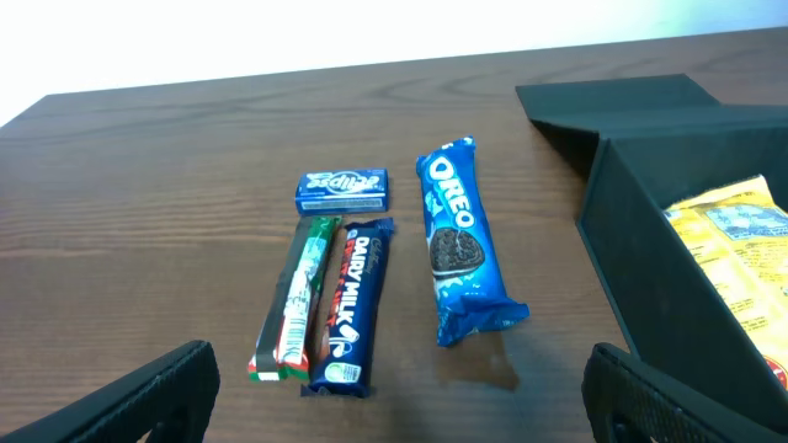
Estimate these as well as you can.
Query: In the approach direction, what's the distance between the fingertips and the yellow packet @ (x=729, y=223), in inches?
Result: Approximately 5.9 in.
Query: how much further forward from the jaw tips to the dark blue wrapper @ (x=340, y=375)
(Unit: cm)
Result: 9.2 cm along the approach axis.
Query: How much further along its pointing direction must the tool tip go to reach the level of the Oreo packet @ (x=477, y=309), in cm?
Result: 11.3 cm or so.
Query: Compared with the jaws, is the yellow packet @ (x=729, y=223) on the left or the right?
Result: Right, as far as I can tell.
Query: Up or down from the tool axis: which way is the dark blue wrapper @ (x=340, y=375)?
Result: Move the gripper down.
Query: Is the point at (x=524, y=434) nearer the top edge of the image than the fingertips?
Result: No.
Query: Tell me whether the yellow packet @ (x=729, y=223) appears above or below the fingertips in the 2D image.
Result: In the 2D image, the yellow packet @ (x=729, y=223) is above the fingertips.
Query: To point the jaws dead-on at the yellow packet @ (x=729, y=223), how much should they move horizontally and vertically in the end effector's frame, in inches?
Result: Go 8.1 in to the right and 1.4 in down.
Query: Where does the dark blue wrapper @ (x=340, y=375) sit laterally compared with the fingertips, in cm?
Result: It comes to 3.1 cm to the left.
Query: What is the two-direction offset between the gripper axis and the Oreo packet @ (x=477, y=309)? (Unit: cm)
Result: The in-plane displacement from the gripper axis to the Oreo packet @ (x=477, y=309) amounts to 4.6 cm to the right and 7.3 cm down.
